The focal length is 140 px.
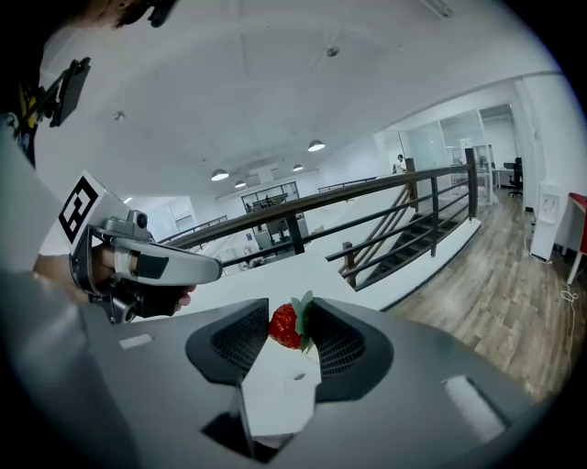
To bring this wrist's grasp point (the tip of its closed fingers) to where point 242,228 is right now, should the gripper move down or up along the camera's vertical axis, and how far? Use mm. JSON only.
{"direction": "up", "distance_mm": 72}

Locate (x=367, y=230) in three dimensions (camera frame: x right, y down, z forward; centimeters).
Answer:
(151.4, -3.5, 263.2)

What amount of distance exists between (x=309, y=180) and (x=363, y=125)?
4.544 metres

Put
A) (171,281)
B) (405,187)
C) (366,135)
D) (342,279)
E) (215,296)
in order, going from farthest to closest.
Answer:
(366,135)
(405,187)
(215,296)
(342,279)
(171,281)

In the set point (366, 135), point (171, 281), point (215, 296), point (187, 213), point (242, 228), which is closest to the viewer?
point (171, 281)

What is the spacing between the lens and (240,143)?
13.261ft

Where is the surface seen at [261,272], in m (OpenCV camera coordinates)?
(-0.145, 0.187, 0.617)

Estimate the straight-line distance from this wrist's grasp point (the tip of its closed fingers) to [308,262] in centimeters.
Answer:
50.2

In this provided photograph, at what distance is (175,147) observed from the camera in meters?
2.862

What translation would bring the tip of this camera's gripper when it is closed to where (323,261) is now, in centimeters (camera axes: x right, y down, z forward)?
(13.4, 7.2, 46.4)

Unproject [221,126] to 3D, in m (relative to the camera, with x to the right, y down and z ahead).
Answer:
(-1.965, -2.888, 2.991)

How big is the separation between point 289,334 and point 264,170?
6.836m

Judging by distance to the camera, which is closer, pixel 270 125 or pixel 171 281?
pixel 171 281

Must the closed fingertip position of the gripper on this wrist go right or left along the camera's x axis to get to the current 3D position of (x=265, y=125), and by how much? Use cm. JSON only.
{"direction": "left", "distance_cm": 83.9}

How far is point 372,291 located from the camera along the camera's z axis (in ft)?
3.319

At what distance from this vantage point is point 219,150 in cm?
400.1

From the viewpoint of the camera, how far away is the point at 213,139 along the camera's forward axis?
131.85 inches

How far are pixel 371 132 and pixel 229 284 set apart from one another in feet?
14.962

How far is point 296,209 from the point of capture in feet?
2.428

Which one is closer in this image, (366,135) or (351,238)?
(351,238)

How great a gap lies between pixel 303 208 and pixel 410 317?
50.53 inches

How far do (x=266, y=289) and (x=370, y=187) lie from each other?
81.9cm

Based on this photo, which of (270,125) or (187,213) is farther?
(187,213)

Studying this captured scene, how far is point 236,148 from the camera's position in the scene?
4.265 m

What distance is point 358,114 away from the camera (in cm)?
309.8

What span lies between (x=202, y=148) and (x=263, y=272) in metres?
4.886

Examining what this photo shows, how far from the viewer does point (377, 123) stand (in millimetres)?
2661
